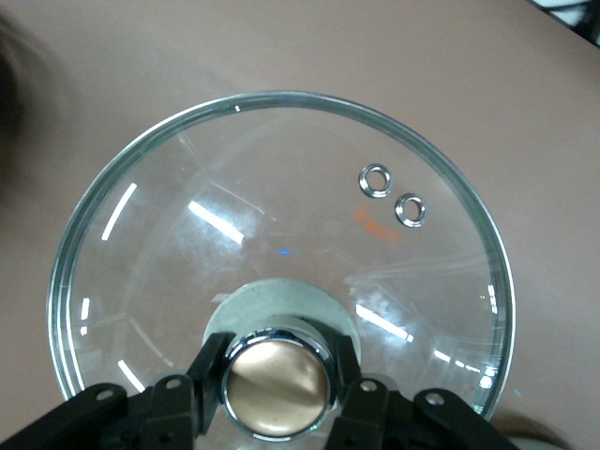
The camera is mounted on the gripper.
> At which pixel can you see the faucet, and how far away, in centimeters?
I can't tell, because I don't see any faucet.
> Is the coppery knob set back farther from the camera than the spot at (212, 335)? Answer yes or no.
No
